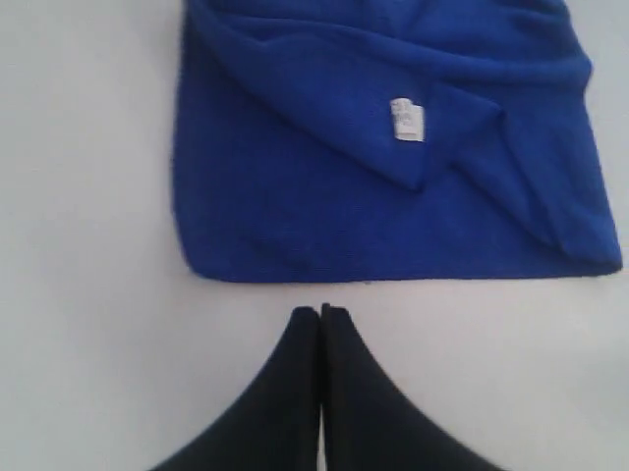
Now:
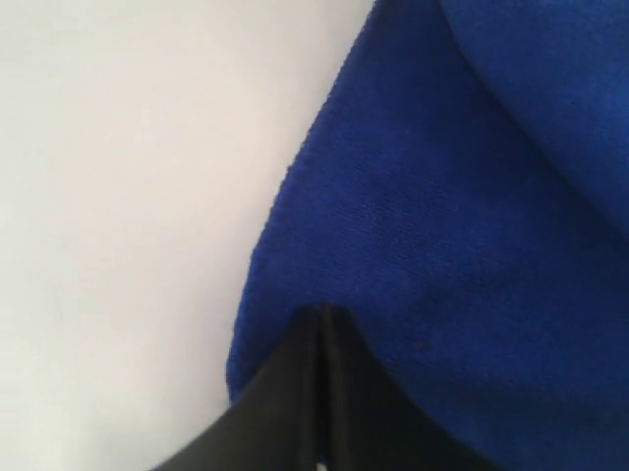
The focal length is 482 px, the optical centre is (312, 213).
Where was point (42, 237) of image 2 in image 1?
out of view
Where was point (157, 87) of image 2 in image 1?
out of view
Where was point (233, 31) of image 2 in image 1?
out of view
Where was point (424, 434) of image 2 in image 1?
on the gripper
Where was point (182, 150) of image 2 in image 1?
out of view
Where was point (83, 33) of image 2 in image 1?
out of view
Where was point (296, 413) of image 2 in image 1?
on the gripper
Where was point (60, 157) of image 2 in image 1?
out of view
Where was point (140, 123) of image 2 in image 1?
out of view
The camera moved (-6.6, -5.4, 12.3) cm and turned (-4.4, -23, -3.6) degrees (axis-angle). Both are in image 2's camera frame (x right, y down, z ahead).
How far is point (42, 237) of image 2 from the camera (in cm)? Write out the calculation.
Same point in image 1: out of view, so can't triangulate
Depth ≈ 13.9 cm
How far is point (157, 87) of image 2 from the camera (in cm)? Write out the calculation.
Same point in image 1: out of view, so can't triangulate
Depth ≈ 15.2 cm
